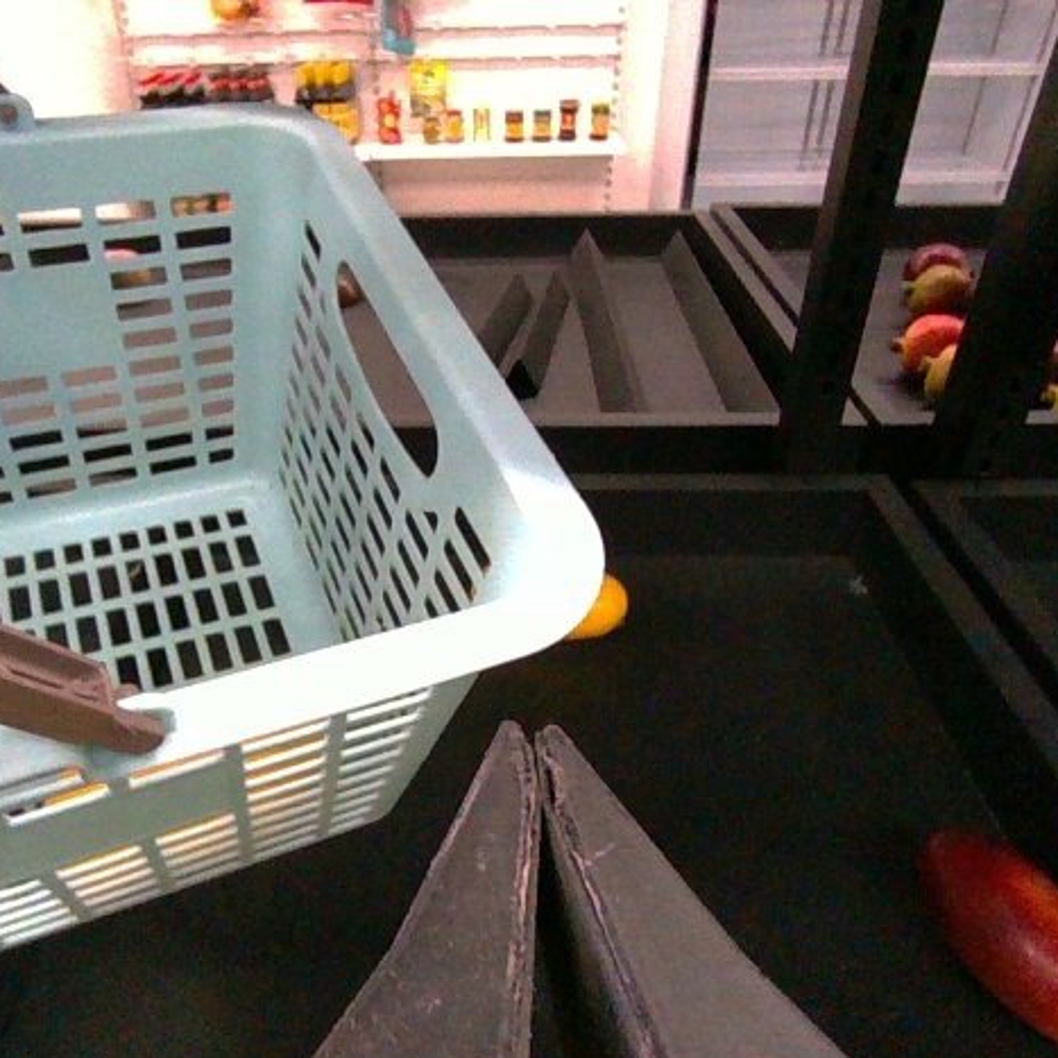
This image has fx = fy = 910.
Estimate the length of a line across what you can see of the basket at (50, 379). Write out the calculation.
Physical size ≈ 30.0 cm
Opposite edges: (166, 112), (166, 891)
Size in the image = 891 - 112 = 779 px
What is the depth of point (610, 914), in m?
0.071
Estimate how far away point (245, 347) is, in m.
0.436
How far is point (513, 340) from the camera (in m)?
1.148
